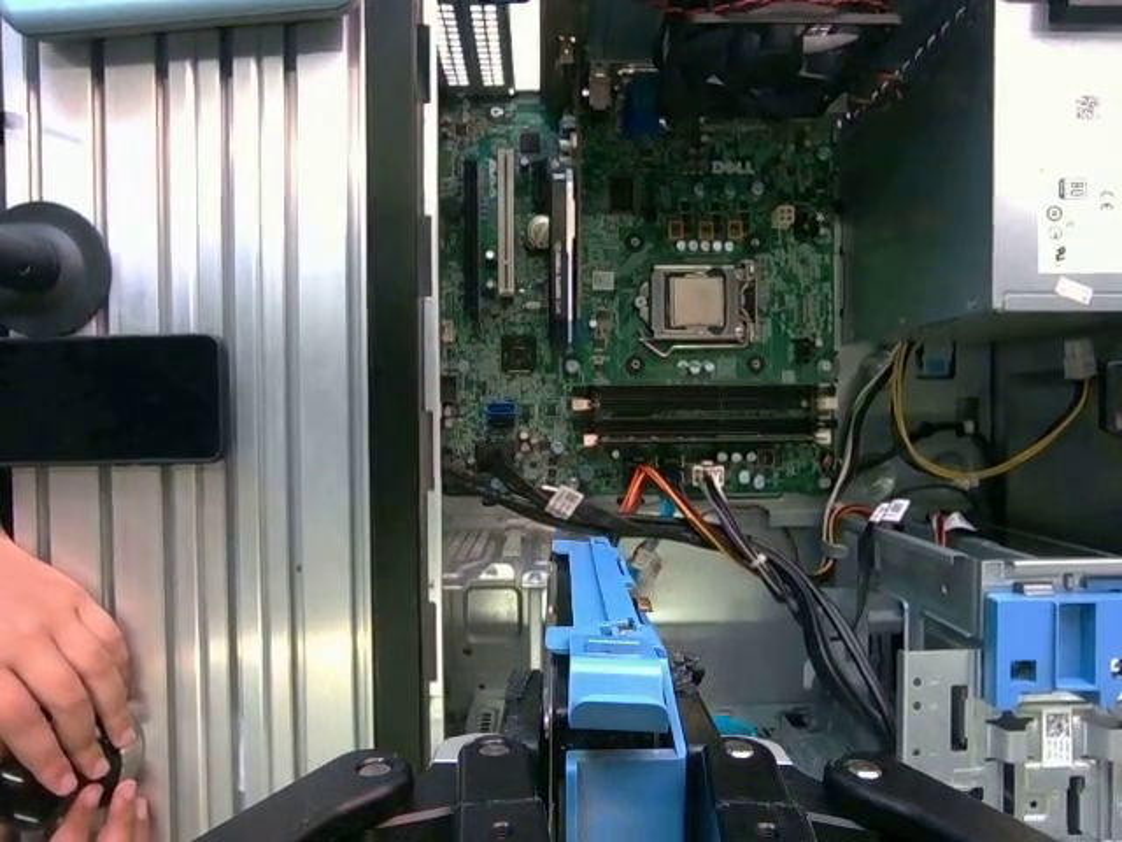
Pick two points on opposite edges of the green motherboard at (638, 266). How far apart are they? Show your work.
Physical size ≈ 19.6 cm
Edges: (638, 139), (638, 460)
Size in pixels = 460 − 139 = 321 px
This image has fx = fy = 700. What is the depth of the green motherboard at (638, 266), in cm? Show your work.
Distance from the camera = focal length × physical size ÷ size in pixels = 700 × 19.6 ÷ 321 = 42.7 cm
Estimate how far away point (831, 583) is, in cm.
41.3
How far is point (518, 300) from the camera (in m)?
0.419
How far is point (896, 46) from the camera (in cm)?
34.9
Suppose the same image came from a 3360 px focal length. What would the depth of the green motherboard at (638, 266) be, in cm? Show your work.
Distance from the camera = focal length × physical size ÷ size in pixels = 3360 × 19.6 ÷ 321 = 205.2 cm
